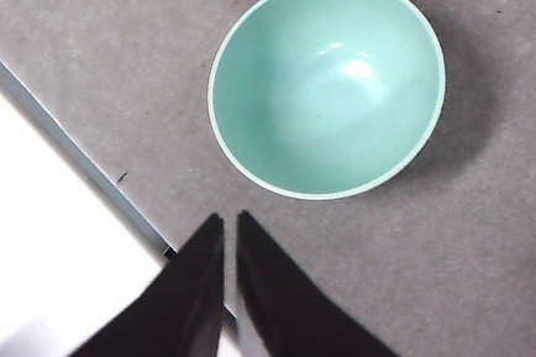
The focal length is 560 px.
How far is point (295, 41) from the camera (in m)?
0.330
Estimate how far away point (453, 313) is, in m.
0.274
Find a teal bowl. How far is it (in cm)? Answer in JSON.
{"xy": [329, 74], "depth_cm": 33.4}
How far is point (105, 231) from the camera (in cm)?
35.9
